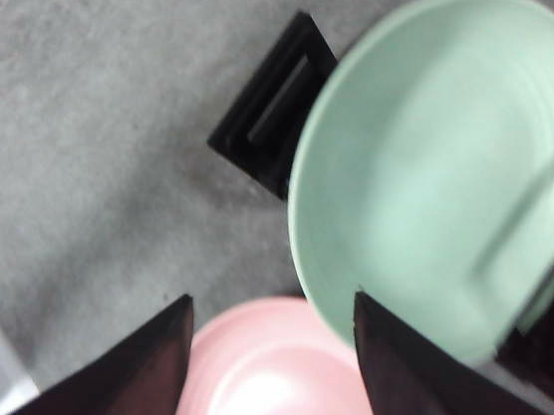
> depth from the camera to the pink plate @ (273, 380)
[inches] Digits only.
13.3
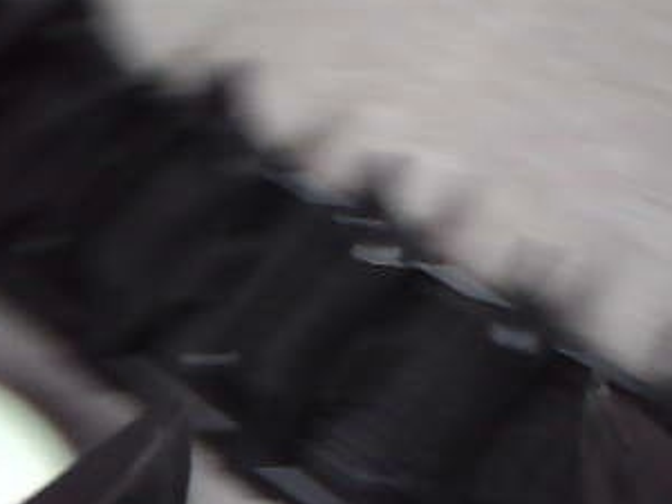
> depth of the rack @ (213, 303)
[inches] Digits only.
15.1
